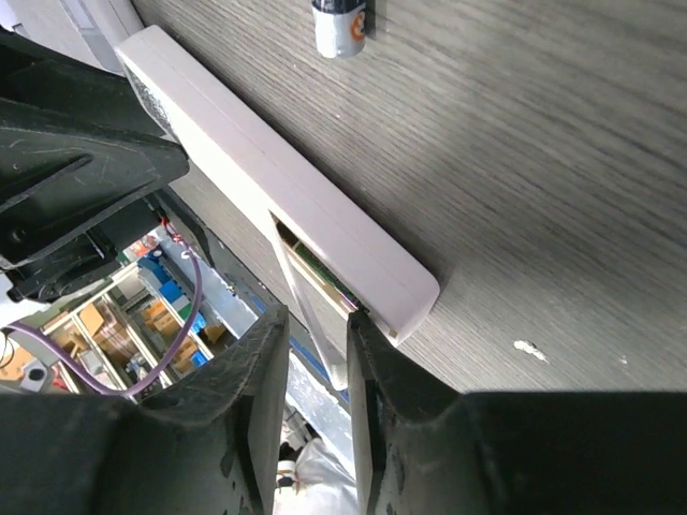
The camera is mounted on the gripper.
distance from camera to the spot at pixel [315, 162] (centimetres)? 15.2 cm
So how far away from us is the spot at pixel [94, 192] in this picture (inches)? 7.1 in
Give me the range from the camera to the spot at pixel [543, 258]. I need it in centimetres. 9.7 cm
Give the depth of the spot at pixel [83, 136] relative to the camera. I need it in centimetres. 16.3 cm
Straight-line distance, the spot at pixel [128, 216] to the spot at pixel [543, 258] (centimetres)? 41.9 cm
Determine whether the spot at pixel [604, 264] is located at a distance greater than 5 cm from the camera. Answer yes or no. Yes
